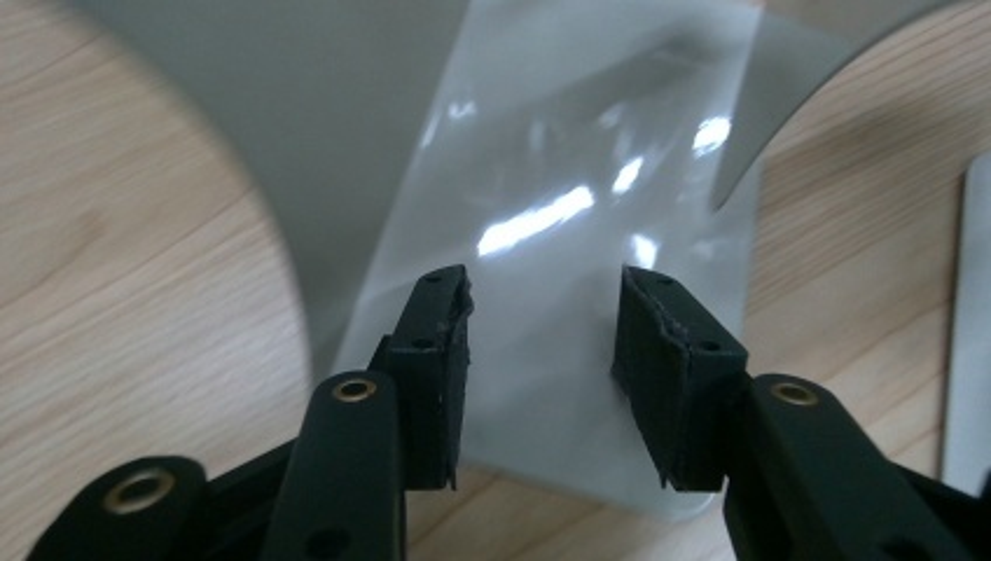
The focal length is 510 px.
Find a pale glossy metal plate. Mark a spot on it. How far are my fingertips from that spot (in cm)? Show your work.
Where the fingertips would meet: at (539, 314), depth ≈ 11.4 cm
Pale glossy metal plate: at (562, 234), depth ≈ 12.1 cm
Ahead = object depth - fingertip depth = 12.1 - 11.4 = 0.7 cm
Right of the fingertips ≈ 0.6 cm
Down from the fingertips ≈ -1.8 cm
Total distance = √(ahead² + right² + down²) = √(0.7² + 0.6² + (-1.8)²) = 2.0 cm
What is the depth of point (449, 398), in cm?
7.5
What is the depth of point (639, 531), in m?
0.100
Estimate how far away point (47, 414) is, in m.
0.107
